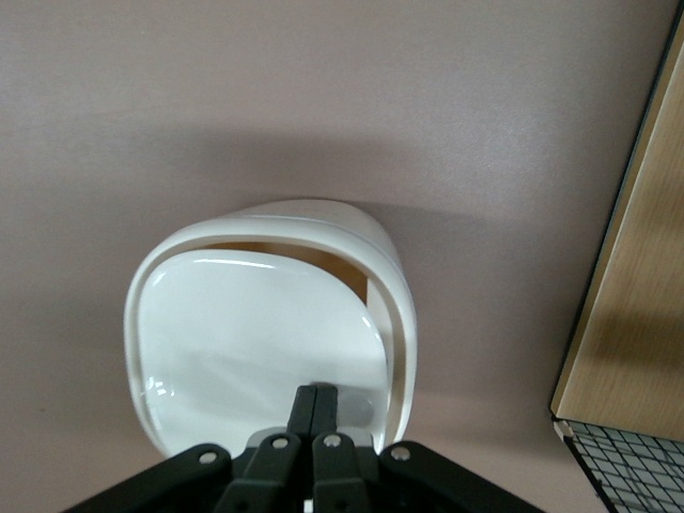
farther from lens, the surface at <558, 108> or the surface at <140, 372>: The surface at <558, 108>
d(the glossy white lid @ <251, 321>, the surface at <79, 26>): 10.3 in
est. distance the surface at <558, 108> to the surface at <95, 81>: 12.5 in
